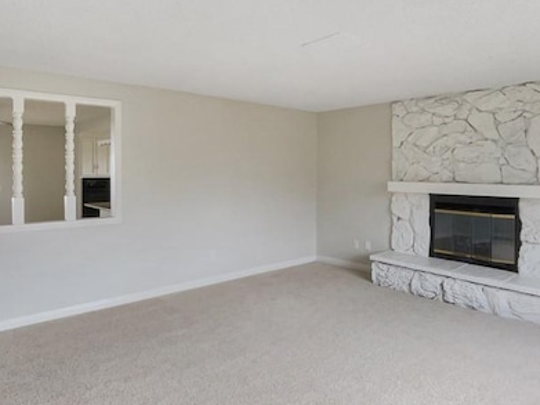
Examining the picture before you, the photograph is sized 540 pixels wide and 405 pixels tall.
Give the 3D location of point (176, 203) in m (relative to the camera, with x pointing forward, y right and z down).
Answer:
(5.15, -1.11, 0.03)

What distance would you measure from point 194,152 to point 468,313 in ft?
11.4

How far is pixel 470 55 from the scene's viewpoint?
3710mm

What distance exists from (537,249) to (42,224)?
4.93m

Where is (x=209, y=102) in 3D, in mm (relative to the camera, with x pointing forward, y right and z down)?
(5500, -753, -1191)

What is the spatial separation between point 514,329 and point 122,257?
388 centimetres

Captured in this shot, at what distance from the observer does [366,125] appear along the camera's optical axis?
6255 millimetres

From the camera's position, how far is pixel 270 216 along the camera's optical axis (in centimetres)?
629

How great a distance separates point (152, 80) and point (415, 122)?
3196 mm

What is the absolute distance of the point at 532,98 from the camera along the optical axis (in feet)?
15.3

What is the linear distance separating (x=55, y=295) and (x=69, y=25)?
8.25 ft

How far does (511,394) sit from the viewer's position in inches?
107

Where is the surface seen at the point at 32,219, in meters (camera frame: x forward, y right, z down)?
(8.08, -4.46, 0.33)

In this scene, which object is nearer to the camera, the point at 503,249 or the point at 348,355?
the point at 348,355

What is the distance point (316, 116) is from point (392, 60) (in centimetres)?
310

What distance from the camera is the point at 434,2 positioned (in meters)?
2.61

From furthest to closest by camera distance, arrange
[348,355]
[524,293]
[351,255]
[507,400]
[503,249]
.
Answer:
1. [351,255]
2. [503,249]
3. [524,293]
4. [348,355]
5. [507,400]

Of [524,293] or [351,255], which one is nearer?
[524,293]

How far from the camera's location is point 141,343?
3.48m

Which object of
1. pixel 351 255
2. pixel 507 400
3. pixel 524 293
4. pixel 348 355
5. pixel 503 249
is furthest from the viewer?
pixel 351 255

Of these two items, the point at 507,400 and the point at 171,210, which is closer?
the point at 507,400

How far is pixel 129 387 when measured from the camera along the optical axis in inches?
107

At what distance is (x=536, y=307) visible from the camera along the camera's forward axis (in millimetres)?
4079
